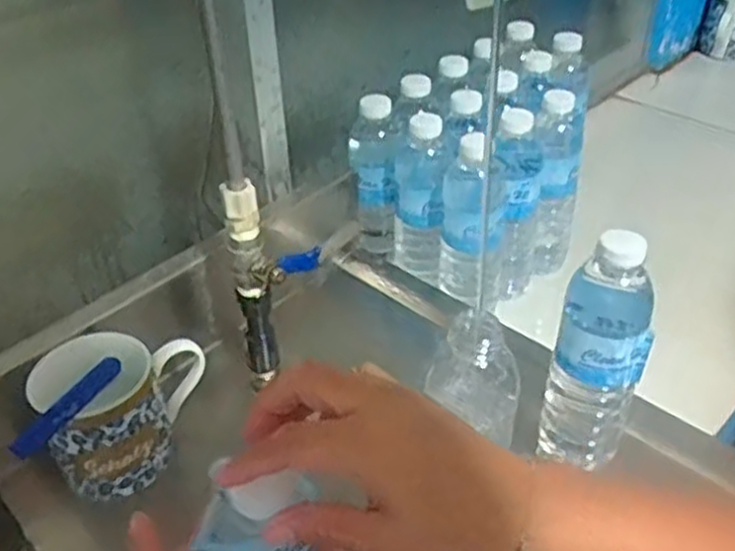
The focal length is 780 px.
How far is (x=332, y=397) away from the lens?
347mm

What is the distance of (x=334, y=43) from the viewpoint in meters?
0.790

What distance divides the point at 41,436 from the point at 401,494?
279mm

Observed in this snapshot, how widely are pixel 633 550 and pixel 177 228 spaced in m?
0.550

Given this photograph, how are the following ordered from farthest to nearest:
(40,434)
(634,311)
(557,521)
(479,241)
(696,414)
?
(696,414), (479,241), (634,311), (40,434), (557,521)

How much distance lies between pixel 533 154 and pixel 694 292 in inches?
26.70

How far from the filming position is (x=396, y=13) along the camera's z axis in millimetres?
824

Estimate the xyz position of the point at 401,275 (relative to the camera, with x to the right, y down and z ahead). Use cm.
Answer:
(3.5, -0.1, 81.0)

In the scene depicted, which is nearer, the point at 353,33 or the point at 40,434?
the point at 40,434

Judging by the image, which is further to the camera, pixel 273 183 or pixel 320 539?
pixel 273 183

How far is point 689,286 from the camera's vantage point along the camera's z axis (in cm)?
132.2

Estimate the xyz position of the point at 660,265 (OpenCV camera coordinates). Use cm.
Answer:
(48.9, -1.7, 130.5)

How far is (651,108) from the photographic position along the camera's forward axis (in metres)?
1.160

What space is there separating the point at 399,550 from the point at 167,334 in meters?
0.491

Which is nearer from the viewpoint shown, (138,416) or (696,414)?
(138,416)

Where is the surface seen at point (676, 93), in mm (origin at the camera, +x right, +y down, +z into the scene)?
(458, -270, 1160)

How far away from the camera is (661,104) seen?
1158 millimetres

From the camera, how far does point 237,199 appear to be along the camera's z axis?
58.9 centimetres

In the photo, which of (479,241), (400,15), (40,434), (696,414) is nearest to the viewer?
(40,434)

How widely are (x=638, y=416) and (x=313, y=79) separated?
43.9 centimetres

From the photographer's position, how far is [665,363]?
143.5 cm

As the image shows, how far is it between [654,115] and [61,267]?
86.6cm

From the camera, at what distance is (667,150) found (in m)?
1.167
